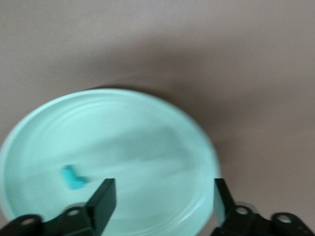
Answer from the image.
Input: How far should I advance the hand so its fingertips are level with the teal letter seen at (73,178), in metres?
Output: 0.048 metres.
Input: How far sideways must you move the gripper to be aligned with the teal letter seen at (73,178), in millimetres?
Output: Left: 95 millimetres.
